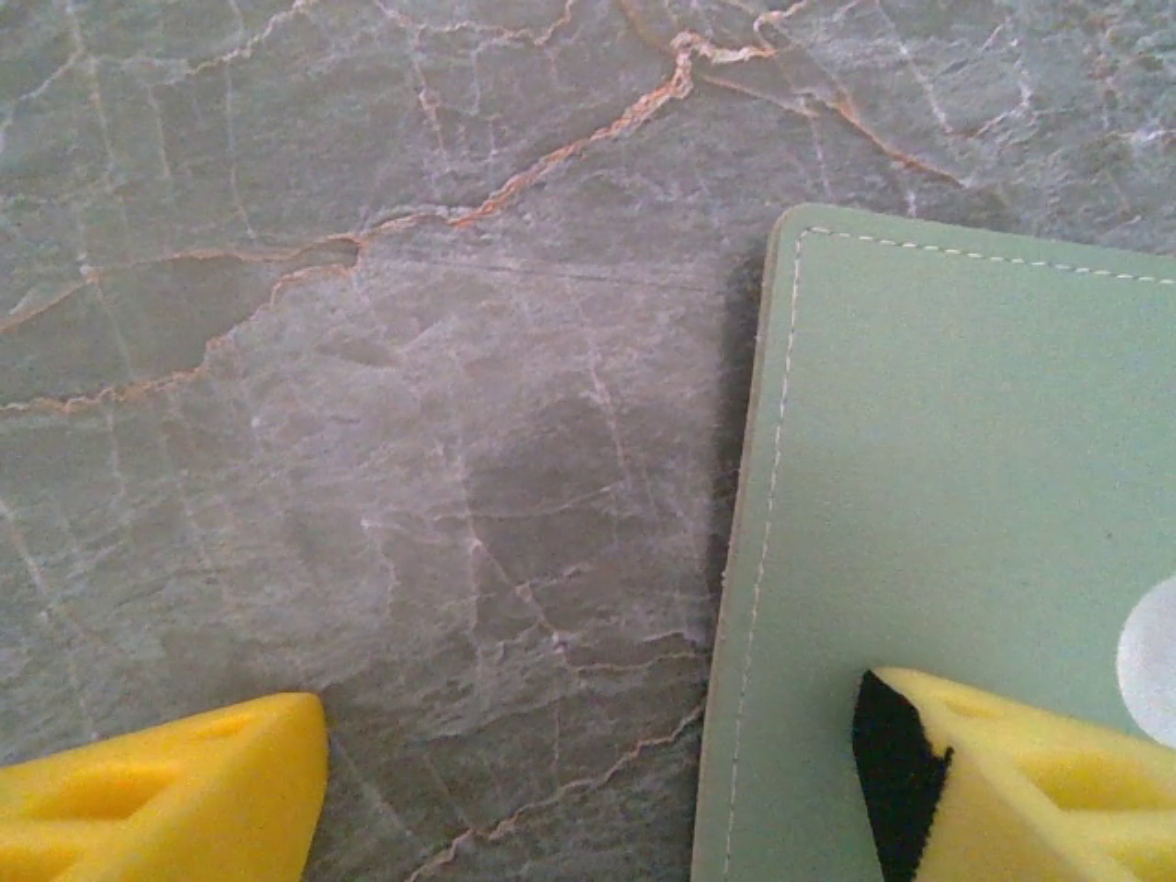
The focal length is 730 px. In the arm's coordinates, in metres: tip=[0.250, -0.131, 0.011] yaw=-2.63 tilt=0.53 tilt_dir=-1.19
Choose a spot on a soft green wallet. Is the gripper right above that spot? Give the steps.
Soft green wallet: at (958, 513)
Going straight down, the gripper lands at: (586, 701)
Offset right in the picture ~ 0.050 m
Offset up in the picture ~ 0.024 m
Picture right, in the arm's axes = (cos(yaw), sin(yaw)) = (cos(-2.63), sin(-2.63)) = (-0.872, -0.490)
Picture up, in the arm's axes = (-sin(yaw), cos(yaw)) = (0.490, -0.872)
Move = offset right * picture right + offset up * picture up = 0.050 * (-0.872, -0.490) + 0.024 * (0.490, -0.872) = (-0.032, -0.045) m
New position = tip + move = (0.250, -0.131) + (-0.032, -0.045) = (0.218, -0.176) m
Length of the move = sqrt((-0.032)**2 + (-0.045)**2) = 0.055 m
Lined up (within 0.02 m)? 0.055 >= 0.02, so no
